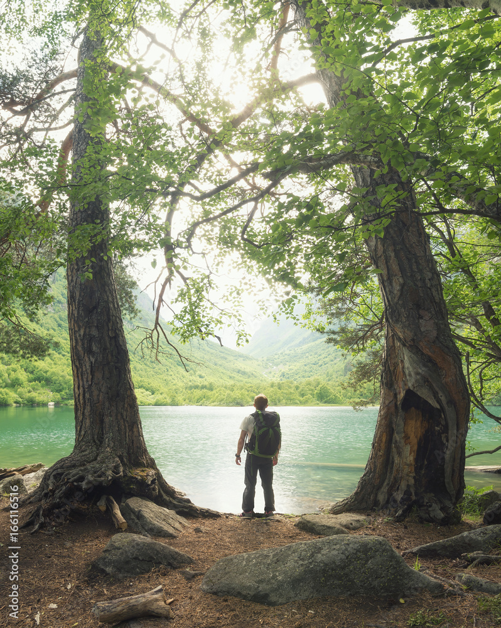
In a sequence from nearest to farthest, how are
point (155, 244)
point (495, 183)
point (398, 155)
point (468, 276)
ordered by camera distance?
point (398, 155) → point (495, 183) → point (155, 244) → point (468, 276)

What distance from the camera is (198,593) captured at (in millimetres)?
2775

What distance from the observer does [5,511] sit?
462 centimetres

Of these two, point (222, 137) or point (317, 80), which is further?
point (317, 80)

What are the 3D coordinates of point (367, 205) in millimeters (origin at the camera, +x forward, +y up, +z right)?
(3145, 973, 1046)

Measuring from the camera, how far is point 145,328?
21.5 ft

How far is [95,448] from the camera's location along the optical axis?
4.63m

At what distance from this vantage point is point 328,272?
3811mm

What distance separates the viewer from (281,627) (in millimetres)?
2248

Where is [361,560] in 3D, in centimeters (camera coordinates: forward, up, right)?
(257, -180, 81)

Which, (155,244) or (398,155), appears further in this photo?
(155,244)

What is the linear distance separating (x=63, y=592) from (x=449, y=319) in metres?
7.28

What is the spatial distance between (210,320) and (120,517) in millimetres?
3732

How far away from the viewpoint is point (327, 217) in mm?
3002

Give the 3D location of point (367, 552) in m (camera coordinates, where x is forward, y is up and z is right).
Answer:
(2.58, -1.75, 0.86)

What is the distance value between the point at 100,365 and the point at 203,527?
2581 mm

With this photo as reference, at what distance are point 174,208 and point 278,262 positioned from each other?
1841 mm

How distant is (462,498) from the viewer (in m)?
4.55

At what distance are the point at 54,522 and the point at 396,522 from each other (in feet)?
13.4

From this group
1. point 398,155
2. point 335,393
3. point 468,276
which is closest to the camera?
point 398,155

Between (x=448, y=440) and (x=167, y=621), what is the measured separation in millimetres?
3704

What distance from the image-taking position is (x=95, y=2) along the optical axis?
5355mm

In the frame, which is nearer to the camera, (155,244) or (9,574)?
(9,574)
